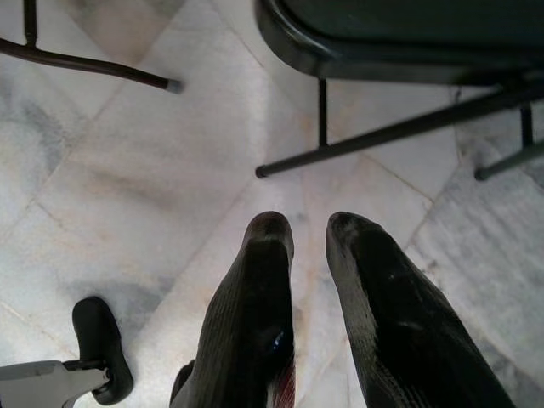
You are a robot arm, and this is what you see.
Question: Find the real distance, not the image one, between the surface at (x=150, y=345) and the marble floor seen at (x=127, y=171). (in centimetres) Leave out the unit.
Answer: 33.4

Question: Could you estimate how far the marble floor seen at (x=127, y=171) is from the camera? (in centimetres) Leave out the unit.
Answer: 66.5

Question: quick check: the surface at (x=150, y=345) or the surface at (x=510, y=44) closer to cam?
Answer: surface at (x=510, y=44)

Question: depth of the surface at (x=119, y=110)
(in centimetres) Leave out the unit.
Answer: 67.3

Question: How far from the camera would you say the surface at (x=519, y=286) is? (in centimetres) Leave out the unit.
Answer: 66.7

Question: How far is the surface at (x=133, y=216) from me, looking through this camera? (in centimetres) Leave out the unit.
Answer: 65.9

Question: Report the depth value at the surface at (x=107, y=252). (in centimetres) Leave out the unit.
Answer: 65.4

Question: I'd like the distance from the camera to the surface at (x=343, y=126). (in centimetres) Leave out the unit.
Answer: 67.3

